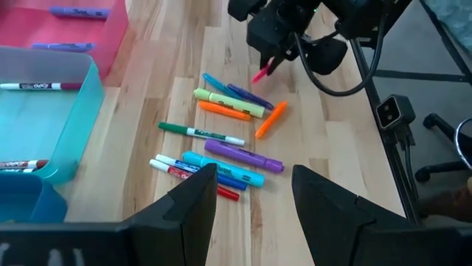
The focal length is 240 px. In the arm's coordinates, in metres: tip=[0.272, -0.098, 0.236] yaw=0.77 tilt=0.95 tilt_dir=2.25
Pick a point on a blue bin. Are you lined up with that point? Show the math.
Blue bin: at (20, 203)
Going straight down, the gripper lands at: (224, 253)
Offset right in the image ≈ -0.264 m
Offset up in the image ≈ 0.053 m
Image right, in the arm's axes = (cos(yaw), sin(yaw)) = (cos(0.77), sin(0.77)) = (0.718, 0.696)
Image up, in the arm's axes = (-sin(yaw), cos(yaw)) = (-0.696, 0.718)
Move = offset right × image right + offset up × image up = -0.264 × (0.718, 0.696) + 0.053 × (-0.696, 0.718) = (-0.226, -0.146) m
Goal = tip + move = (0.272, -0.098) + (-0.226, -0.146) = (0.046, -0.244) m
Distance to move = √((-0.226)² + (-0.146)²) = 0.269 m
Lined up (within 0.02 m)? 0.269 ≥ 0.02, so no
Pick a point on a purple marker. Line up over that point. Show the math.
Purple marker: at (215, 146)
Going straight down, the gripper lands at: (224, 253)
Offset right in the image ≈ -0.019 m
Offset up in the image ≈ 0.138 m
Image right, in the arm's axes = (cos(yaw), sin(yaw)) = (cos(0.77), sin(0.77)) = (0.718, 0.696)
Image up, in the arm's axes = (-sin(yaw), cos(yaw)) = (-0.696, 0.718)
Move = offset right × image right + offset up × image up = -0.019 × (0.718, 0.696) + 0.138 × (-0.696, 0.718) = (-0.110, 0.086) m
Goal = tip + move = (0.272, -0.098) + (-0.110, 0.086) = (0.162, -0.012) m
Distance to move = √((-0.110)² + 0.086²) = 0.140 m
Lined up to begin with (within 0.02 m)? 0.140 ≥ 0.02, so no
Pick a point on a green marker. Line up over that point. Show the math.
Green marker: at (254, 110)
Going straight down, the gripper lands at: (224, 253)
Offset right in the image ≈ 0.041 m
Offset up in the image ≈ 0.208 m
Image right, in the arm's axes = (cos(yaw), sin(yaw)) = (cos(0.77), sin(0.77)) = (0.718, 0.696)
Image up, in the arm's axes = (-sin(yaw), cos(yaw)) = (-0.696, 0.718)
Move = offset right × image right + offset up × image up = 0.041 × (0.718, 0.696) + 0.208 × (-0.696, 0.718) = (-0.115, 0.178) m
Goal = tip + move = (0.272, -0.098) + (-0.115, 0.178) = (0.157, 0.080) m
Distance to move = √((-0.115)² + 0.178²) = 0.212 m
Lined up to begin with (within 0.02 m)? 0.212 ≥ 0.02, so no
